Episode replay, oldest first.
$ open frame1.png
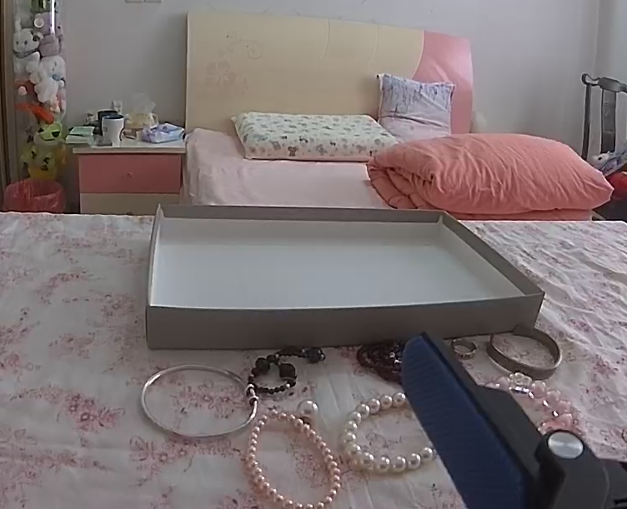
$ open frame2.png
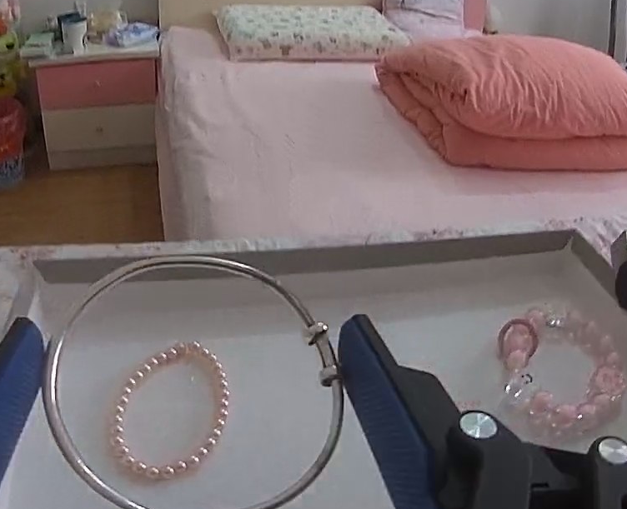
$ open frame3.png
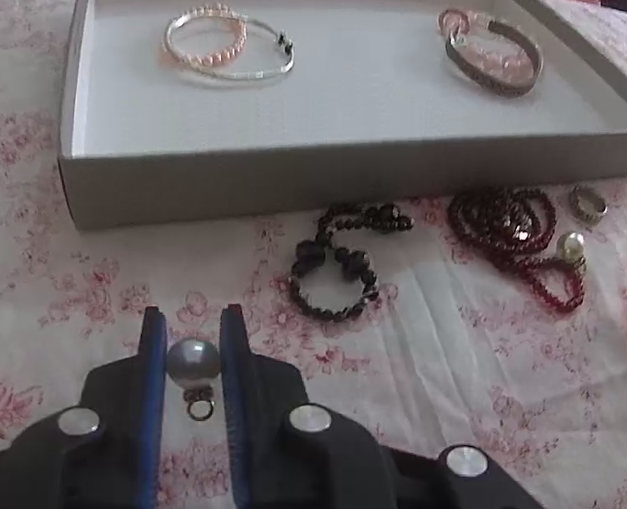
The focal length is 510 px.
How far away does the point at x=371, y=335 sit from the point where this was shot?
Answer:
Approximately 0.170 metres.
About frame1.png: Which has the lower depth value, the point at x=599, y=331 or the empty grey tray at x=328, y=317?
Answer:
The empty grey tray at x=328, y=317.
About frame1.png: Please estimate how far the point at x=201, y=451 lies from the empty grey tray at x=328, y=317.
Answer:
Approximately 0.135 metres.
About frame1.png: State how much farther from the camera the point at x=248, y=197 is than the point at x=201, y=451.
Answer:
Approximately 1.314 metres.
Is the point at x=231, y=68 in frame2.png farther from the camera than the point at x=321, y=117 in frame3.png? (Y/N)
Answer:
Y.
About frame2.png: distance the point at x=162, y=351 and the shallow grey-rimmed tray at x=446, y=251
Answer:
Approximately 0.162 metres.
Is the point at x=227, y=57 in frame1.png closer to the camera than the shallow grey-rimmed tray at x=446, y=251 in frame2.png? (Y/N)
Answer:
N.
